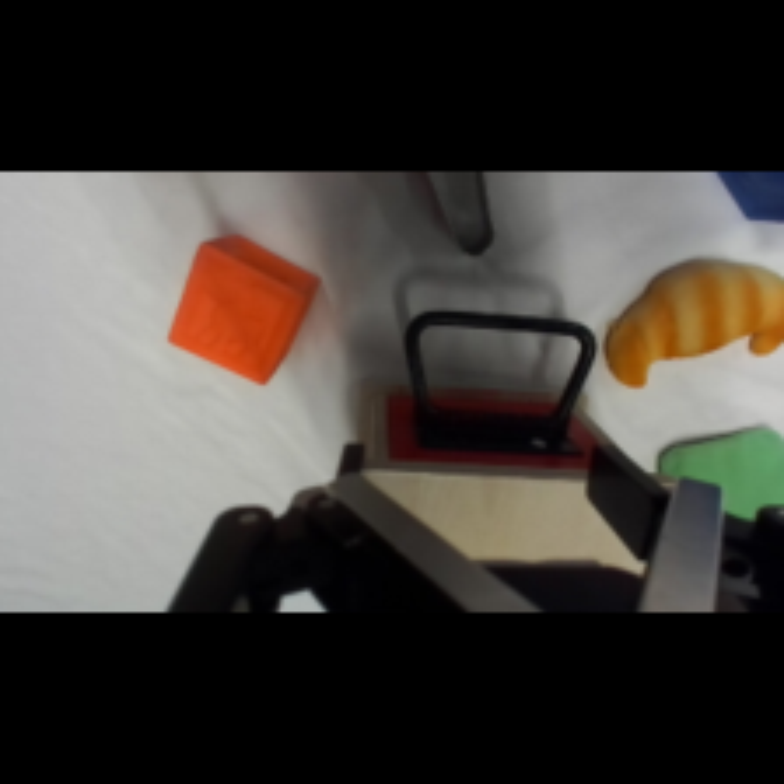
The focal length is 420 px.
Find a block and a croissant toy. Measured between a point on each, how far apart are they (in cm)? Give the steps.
Block: pixel (243, 309), depth ~ 21.8 cm
Croissant toy: pixel (701, 320), depth ~ 24.9 cm
Gap in the image plane ~ 25.9 cm
Depth gap = 24.9 - 21.8 = 3.1 cm
Distance = sqrt(gap in the image plane**2 + depth gap**2) = sqrt(25.9**2 + 3.1**2) = 26.1 cm
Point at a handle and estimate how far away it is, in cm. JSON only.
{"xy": [498, 372], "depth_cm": 28.6}
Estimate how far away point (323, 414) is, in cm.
29.8
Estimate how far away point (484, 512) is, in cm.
19.5
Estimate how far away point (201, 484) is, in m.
0.319
